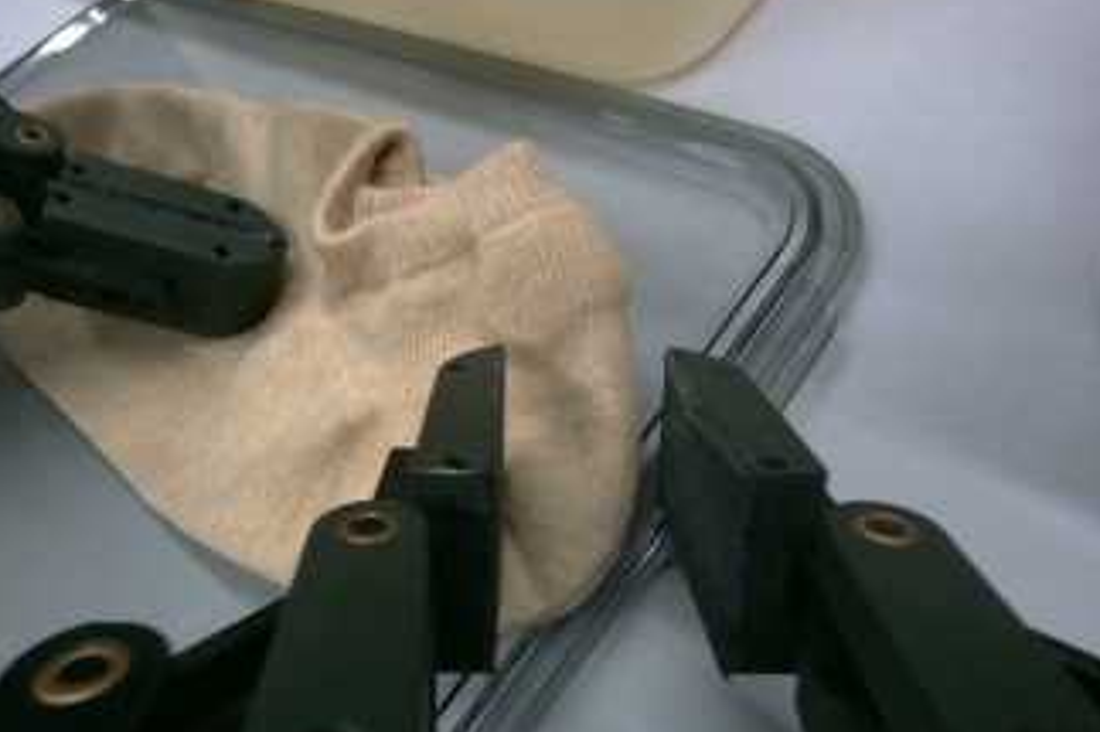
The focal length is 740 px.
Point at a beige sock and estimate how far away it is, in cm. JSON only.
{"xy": [246, 423], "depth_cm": 12.6}
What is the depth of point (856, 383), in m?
0.123
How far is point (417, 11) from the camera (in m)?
0.201
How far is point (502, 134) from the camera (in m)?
0.182
